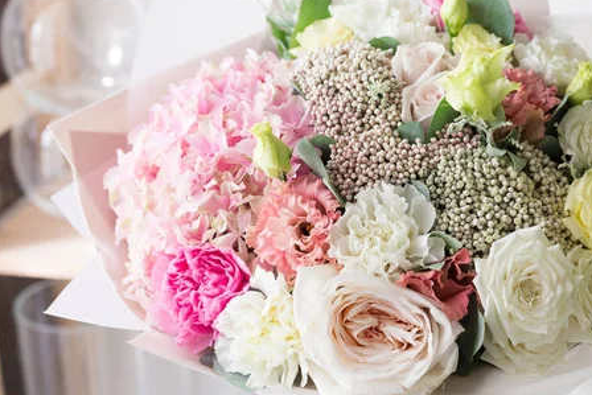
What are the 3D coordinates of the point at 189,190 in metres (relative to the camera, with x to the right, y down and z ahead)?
(-0.07, 0.00, 0.59)

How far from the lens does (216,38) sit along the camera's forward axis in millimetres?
777

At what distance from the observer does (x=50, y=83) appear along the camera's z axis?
127 cm

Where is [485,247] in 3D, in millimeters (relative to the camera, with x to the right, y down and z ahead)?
(119, 31, 556)

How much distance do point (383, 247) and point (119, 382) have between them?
0.84 metres

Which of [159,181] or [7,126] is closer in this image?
[159,181]

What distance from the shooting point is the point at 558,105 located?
623mm

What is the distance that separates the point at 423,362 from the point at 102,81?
864 mm

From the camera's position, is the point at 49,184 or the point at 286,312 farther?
the point at 49,184

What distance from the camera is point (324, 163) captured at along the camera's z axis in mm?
598

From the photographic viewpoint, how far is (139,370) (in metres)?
1.30

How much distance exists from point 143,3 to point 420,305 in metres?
0.92

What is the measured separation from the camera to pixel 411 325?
0.54m

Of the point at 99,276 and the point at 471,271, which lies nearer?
the point at 471,271

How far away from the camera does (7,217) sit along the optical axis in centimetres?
129

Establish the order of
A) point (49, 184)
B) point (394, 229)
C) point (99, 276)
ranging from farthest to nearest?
1. point (49, 184)
2. point (99, 276)
3. point (394, 229)

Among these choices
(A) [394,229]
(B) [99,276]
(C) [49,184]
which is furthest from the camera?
(C) [49,184]

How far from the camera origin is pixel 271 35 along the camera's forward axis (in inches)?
29.3

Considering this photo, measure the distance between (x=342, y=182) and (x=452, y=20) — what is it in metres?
0.16

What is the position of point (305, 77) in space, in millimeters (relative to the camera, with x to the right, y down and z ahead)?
(7, -86, 631)

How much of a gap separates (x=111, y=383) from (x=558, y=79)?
0.87 meters

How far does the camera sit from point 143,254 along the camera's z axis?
0.63 metres

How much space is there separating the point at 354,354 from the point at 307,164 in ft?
0.42
